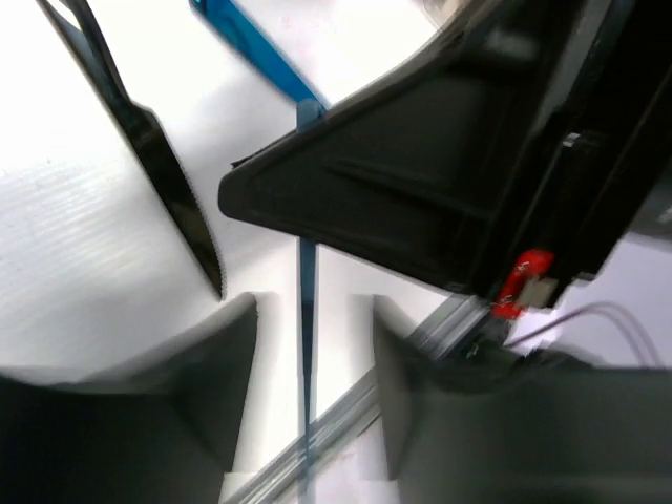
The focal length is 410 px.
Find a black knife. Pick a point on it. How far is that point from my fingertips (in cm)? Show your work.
Where the fingertips would meet: at (313, 302), depth ~ 14.9 cm
Black knife: at (85, 39), depth ~ 18.3 cm
Forward = object depth - fingertip depth = 18.3 - 14.9 = 3.4 cm
Right of the fingertips ~ -10.4 cm
Down from the fingertips ~ -11.4 cm
Straight-line distance = sqrt(forward**2 + right**2 + down**2) = sqrt(3.4**2 + (-10.4)**2 + (-11.4)**2) = 15.8 cm
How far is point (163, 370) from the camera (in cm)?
7.8
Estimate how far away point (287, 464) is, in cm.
35.4
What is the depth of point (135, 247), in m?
0.22
